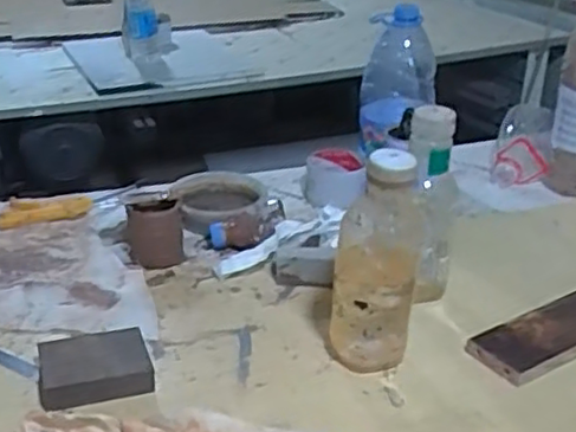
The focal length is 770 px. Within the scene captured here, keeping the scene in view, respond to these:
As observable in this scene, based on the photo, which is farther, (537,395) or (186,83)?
(186,83)

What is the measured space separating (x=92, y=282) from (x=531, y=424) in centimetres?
45.5

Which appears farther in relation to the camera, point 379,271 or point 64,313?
point 64,313

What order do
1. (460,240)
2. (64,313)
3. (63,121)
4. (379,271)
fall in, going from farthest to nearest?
(63,121), (460,240), (64,313), (379,271)

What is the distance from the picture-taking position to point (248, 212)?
95.7 cm

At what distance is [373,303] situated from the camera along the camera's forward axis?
2.250 ft

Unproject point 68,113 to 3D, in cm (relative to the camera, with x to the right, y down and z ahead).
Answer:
(-41.1, -19.3, 139.3)

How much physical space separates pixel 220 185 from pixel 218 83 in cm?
53.2

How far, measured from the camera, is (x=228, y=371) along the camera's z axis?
716mm

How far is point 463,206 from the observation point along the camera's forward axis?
1070 millimetres

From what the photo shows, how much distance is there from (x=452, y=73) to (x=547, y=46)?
0.20 m

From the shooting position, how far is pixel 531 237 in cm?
94.0

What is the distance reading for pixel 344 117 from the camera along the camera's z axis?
174.6 cm

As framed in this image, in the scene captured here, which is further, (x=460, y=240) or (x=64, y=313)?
(x=460, y=240)

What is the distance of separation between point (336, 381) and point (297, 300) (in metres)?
0.13

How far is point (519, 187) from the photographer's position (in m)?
1.11

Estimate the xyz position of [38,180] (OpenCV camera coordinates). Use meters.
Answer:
(-0.520, -0.074, 1.547)

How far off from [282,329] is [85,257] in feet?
0.85

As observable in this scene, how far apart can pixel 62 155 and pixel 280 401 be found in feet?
3.17

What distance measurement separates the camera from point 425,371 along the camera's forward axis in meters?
0.73

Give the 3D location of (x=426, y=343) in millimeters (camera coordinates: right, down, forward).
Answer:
(128, 121, 761)

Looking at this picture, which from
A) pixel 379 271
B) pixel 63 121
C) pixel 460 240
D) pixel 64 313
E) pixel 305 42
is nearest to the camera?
pixel 379 271

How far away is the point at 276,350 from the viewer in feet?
2.45
